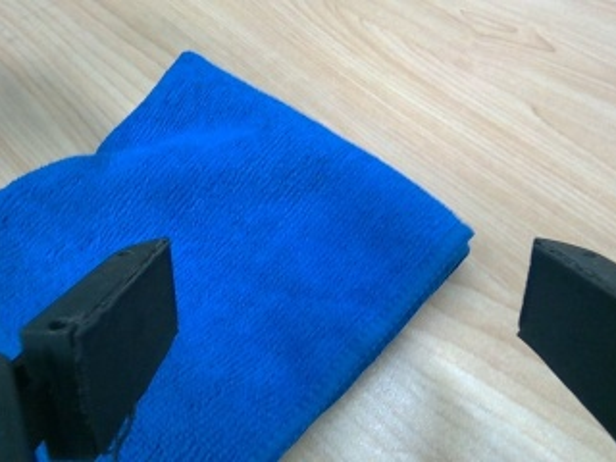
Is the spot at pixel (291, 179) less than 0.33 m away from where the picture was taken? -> Yes
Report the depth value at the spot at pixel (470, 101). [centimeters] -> Depth: 21.2 cm.
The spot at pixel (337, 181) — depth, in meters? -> About 0.153 m.
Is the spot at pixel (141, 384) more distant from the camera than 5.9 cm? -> Yes
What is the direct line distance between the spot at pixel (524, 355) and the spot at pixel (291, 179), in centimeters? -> I get 10.2 cm.
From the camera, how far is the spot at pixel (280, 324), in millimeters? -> Maybe 140 mm.
